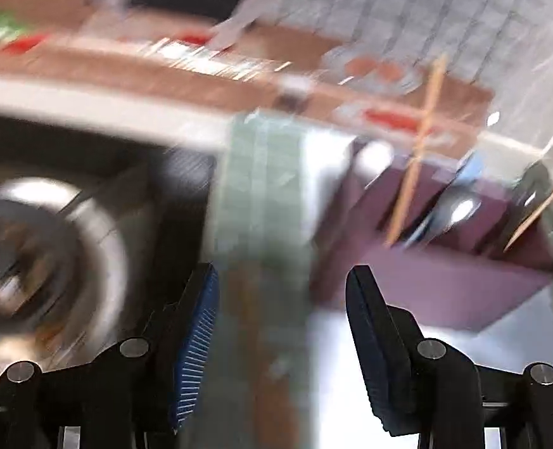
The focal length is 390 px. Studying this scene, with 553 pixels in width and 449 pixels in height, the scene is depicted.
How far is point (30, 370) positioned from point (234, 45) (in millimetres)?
382

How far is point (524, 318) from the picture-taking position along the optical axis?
0.345 metres

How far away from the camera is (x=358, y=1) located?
0.338 meters

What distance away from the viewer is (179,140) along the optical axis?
1.261 feet

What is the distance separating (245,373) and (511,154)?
0.457 m

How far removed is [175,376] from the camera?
0.074m

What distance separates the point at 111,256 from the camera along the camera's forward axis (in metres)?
0.275

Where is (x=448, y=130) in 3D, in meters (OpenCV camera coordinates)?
(0.218, -0.114, 0.448)

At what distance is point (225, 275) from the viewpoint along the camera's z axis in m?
0.297

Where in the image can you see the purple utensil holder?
[438,251]

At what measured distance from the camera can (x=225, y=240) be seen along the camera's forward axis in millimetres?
319

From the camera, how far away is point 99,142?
35.1cm

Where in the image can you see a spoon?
(453, 213)

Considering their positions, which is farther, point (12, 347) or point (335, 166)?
point (335, 166)

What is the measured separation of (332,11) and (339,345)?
1.024ft

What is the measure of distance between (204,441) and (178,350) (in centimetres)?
17.7

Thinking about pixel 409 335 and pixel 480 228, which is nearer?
pixel 409 335

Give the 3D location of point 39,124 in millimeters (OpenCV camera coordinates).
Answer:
(-248, -96, 343)
